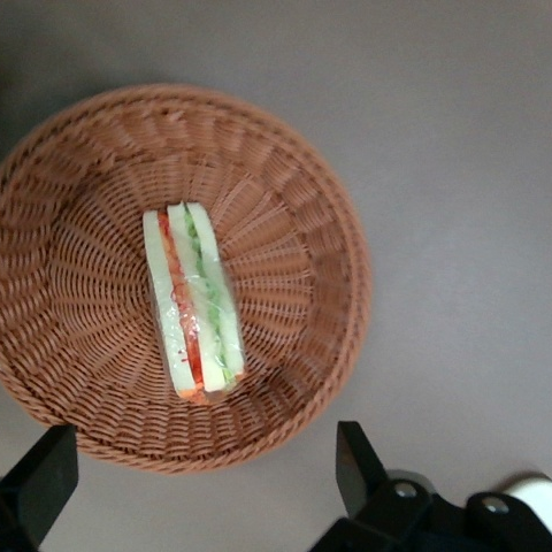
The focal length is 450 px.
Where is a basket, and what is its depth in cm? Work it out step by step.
Location: (43, 345)
Endpoints: (2, 165), (338, 392)
Apparent size = sqrt((338 - 2)**2 + (392 - 165)**2) = 405 px
Real size ~ 28.7 cm
Distance = focal length * real size / apparent size = 450 * 28.7 / 405 = 31.9 cm
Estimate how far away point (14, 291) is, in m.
0.331
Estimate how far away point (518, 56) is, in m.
0.339
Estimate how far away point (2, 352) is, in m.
0.322
